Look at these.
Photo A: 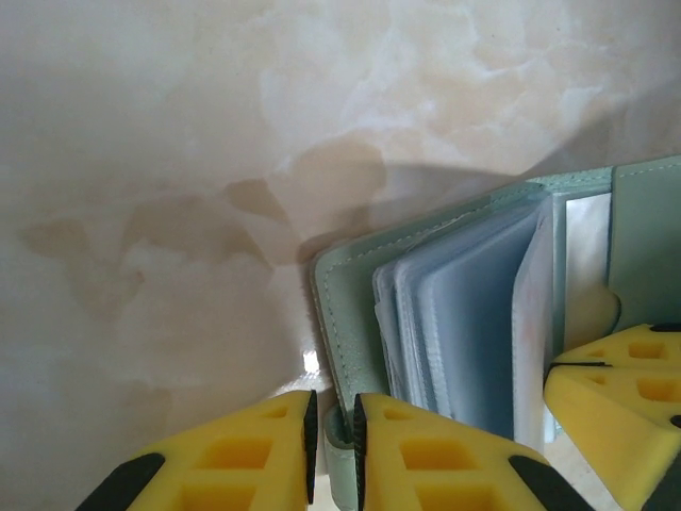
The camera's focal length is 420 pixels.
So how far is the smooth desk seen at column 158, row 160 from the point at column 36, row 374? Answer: 4.5 centimeters
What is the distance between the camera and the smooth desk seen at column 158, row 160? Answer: 7.9 centimeters
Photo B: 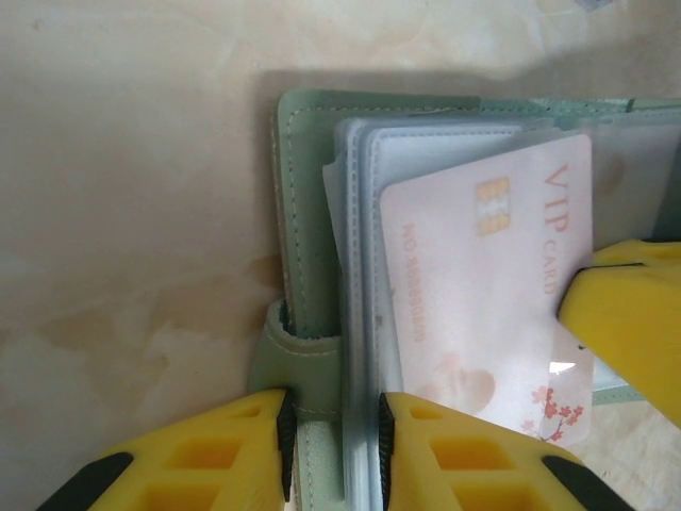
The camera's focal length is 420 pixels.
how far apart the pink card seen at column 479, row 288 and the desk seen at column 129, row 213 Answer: 7.2 centimeters
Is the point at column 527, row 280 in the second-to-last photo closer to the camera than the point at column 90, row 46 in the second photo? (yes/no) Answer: no
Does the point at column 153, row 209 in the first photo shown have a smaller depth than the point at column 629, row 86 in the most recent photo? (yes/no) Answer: yes
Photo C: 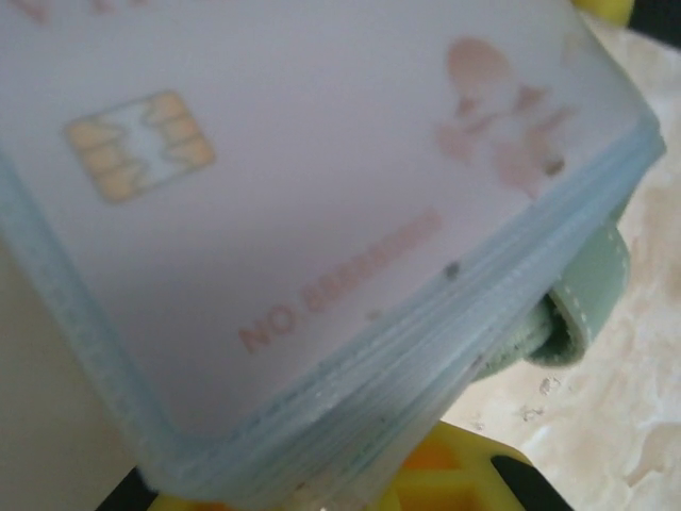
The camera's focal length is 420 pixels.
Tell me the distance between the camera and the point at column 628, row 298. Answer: 15.0 centimeters
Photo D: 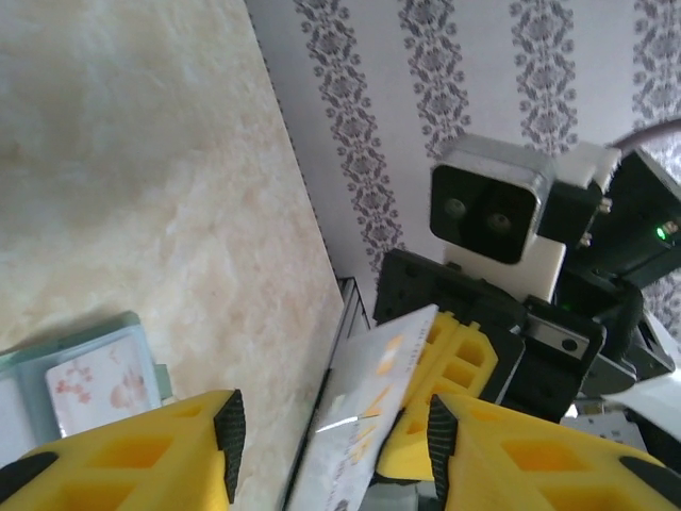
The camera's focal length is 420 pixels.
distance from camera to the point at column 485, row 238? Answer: 17.3 centimeters
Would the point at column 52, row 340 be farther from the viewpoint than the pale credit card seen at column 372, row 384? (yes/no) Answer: yes
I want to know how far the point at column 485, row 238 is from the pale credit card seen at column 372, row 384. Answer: 8.4 centimeters
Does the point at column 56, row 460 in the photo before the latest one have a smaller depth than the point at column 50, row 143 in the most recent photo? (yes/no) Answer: yes
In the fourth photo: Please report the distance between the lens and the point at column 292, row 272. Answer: 51.8 centimeters
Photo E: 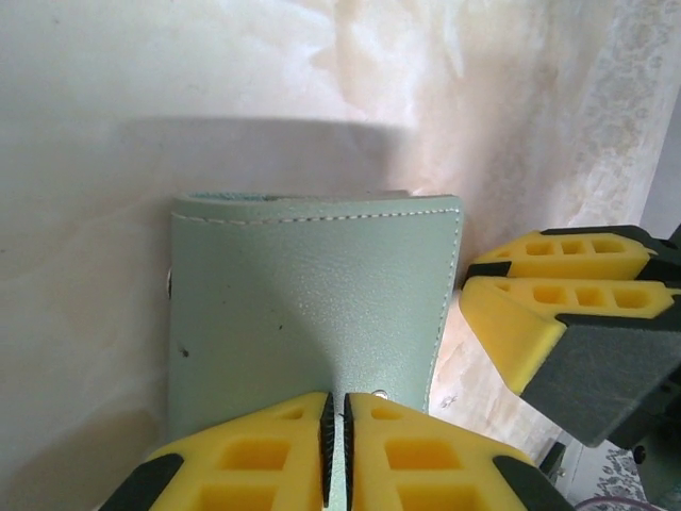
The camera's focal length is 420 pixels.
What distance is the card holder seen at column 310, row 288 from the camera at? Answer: 7.9 centimeters
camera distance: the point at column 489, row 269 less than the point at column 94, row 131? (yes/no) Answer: no
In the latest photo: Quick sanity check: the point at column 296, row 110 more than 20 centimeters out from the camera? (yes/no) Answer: no
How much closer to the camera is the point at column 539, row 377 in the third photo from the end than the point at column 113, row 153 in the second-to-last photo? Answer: 14.4 centimeters
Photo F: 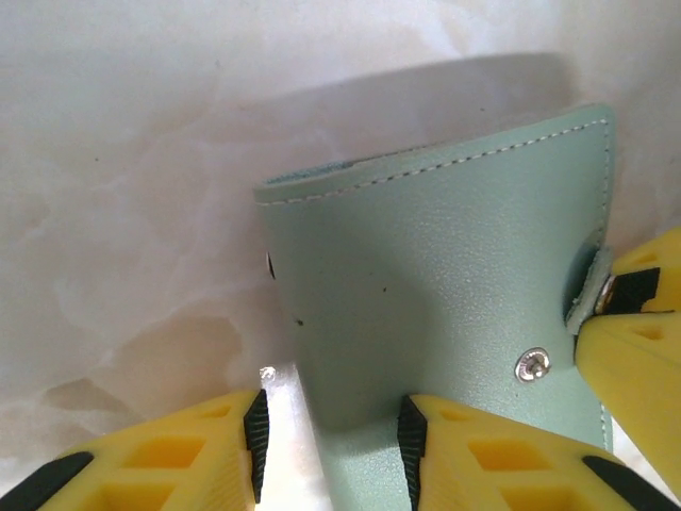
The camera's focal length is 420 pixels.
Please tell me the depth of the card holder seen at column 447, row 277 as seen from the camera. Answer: 8.4 centimeters
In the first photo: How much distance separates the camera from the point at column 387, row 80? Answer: 9.9 centimeters
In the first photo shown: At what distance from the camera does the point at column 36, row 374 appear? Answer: 7.6 centimeters
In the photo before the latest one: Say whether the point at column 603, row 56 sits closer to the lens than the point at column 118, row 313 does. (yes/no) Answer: no
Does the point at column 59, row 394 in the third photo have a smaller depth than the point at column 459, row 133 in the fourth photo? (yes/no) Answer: yes
